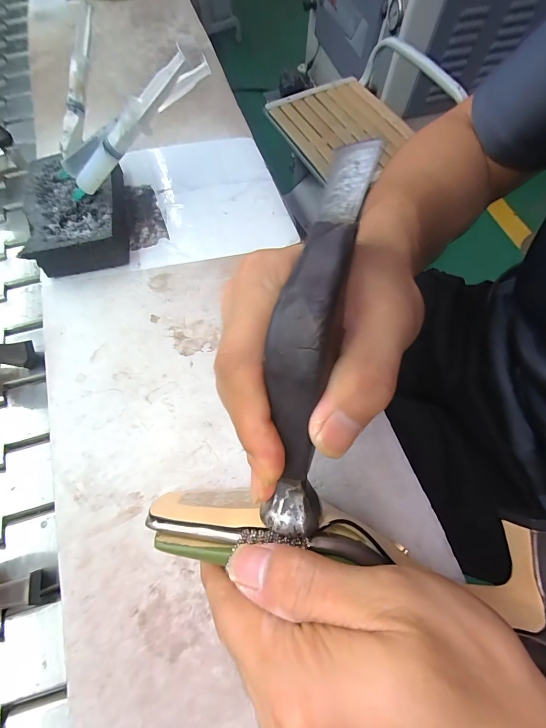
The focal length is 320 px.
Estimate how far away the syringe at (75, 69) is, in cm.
29.7
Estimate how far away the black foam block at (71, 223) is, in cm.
30.7
